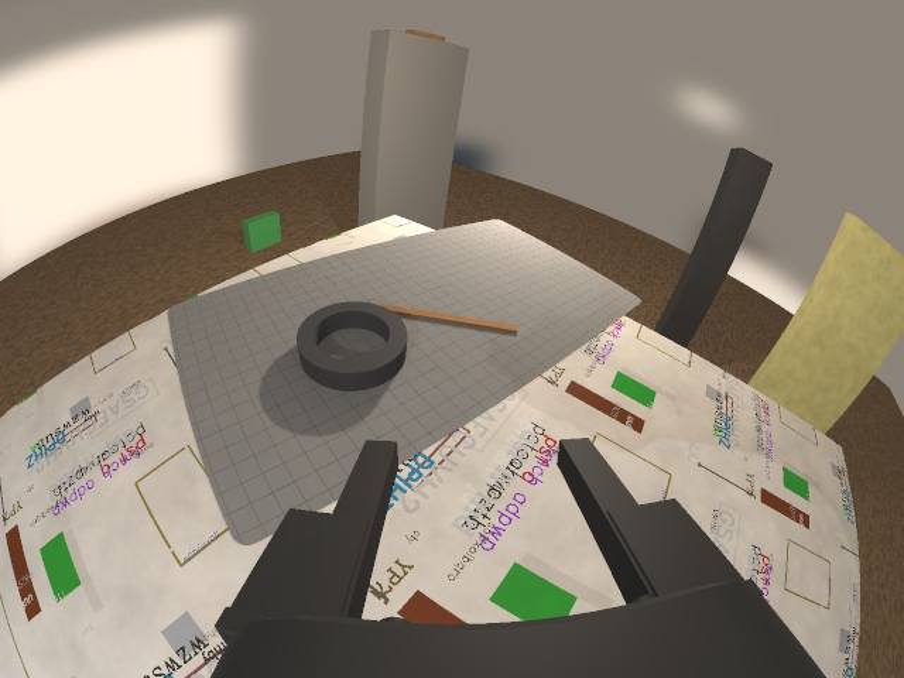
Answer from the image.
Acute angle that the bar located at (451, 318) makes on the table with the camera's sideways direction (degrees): 5
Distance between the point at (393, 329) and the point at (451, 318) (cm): 8.7
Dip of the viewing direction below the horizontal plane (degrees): 39
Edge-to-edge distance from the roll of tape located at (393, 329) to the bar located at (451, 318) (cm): 2.0
